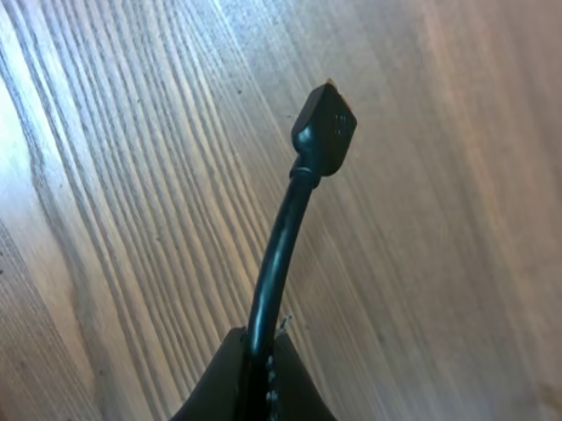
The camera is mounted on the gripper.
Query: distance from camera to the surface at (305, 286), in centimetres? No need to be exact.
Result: 24 cm.
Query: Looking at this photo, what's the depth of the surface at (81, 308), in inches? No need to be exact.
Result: 10 in.
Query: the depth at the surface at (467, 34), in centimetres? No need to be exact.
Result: 23 cm.
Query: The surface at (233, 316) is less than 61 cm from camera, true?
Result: Yes.
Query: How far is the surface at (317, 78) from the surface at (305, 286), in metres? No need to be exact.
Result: 0.12 m.
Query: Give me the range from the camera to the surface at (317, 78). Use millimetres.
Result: 229 mm.
